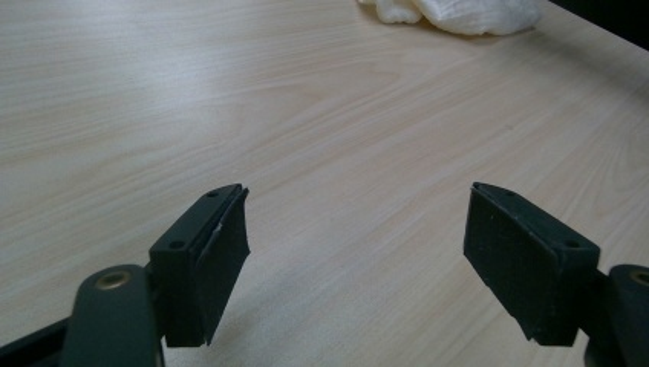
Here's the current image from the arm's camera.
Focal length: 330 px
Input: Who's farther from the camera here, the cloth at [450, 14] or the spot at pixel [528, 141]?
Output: the cloth at [450, 14]
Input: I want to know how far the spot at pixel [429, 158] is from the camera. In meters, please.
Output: about 0.211 m
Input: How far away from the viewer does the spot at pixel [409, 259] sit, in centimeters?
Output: about 16.1 cm
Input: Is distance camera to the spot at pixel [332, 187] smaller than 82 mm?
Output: no
